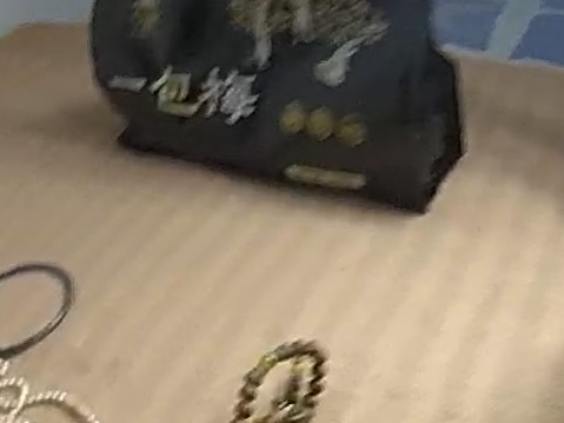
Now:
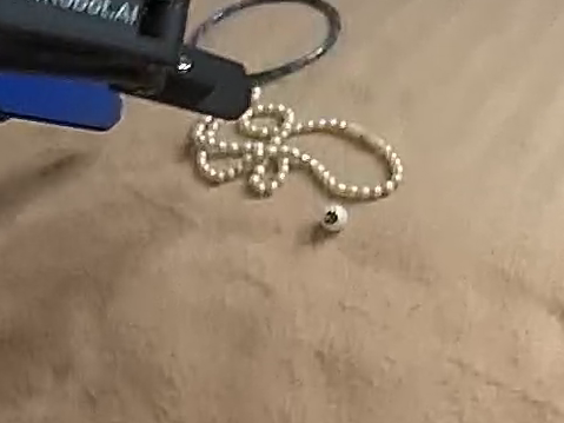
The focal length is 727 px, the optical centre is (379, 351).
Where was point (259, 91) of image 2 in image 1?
[6, 365]
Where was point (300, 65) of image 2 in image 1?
[39, 337]
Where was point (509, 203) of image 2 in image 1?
out of view
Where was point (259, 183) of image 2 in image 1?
out of view
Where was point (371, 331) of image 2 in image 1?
out of view
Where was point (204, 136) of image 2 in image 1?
out of view
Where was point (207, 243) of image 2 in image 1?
out of view
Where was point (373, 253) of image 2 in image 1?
out of view
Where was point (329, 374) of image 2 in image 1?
out of view
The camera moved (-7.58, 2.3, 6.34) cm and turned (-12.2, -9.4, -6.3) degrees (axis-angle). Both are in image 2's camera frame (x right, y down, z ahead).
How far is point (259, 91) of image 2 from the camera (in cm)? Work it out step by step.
In image 1: (6, 365)
Lens distortion: too large to triangulate
Depth by eye ≈ 27.6 cm
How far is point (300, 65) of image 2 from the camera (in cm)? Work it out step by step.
In image 1: (39, 337)
Lens distortion: too large to triangulate
Depth by eye ≈ 28.2 cm
